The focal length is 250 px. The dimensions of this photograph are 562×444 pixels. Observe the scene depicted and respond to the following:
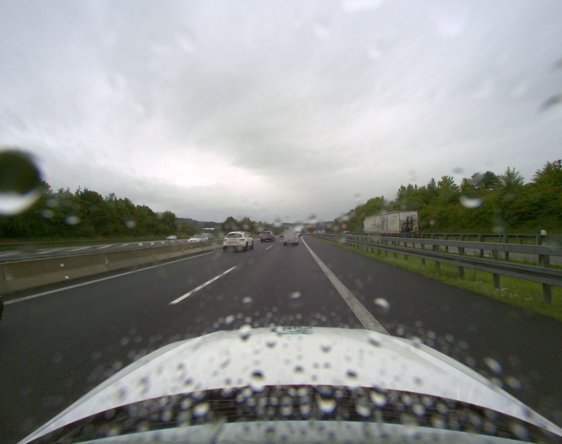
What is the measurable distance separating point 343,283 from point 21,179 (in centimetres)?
5984

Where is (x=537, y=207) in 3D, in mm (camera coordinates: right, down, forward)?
(23162, -1239, 22285)

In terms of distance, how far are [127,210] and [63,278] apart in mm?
70909

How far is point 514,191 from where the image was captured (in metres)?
26.9

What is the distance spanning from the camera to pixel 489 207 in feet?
92.4

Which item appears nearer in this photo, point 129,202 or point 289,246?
point 289,246

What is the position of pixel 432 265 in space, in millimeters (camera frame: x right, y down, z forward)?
(5848, 1667, 9548)

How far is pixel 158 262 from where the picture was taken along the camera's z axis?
13.3 meters

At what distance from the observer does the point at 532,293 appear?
5.61 m

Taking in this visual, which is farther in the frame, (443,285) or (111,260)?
(111,260)

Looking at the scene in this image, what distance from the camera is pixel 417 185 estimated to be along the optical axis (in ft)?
183

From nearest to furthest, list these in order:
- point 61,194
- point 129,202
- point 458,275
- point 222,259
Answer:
point 458,275
point 222,259
point 61,194
point 129,202

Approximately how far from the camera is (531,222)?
900 inches

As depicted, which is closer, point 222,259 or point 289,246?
point 222,259

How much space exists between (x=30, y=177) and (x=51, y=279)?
5230 cm

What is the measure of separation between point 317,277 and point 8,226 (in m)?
49.2

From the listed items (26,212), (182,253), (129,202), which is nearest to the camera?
(182,253)

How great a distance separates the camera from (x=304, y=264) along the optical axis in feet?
38.3

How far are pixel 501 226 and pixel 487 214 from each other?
7.04 feet

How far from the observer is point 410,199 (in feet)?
165

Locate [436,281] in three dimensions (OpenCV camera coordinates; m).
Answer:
(4.58, 1.73, 7.28)

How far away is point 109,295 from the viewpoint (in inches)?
248

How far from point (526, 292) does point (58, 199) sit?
65.7 meters
